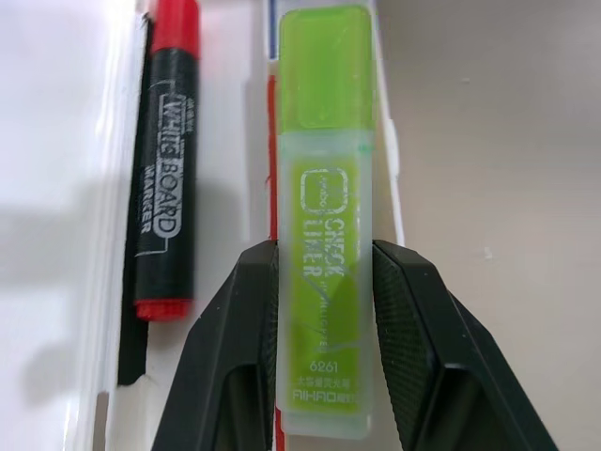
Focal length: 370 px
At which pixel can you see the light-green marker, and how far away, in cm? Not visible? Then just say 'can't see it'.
[324, 188], 9.4 cm

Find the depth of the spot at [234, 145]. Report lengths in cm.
12.7 cm

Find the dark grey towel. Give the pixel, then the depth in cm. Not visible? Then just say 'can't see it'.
can't see it

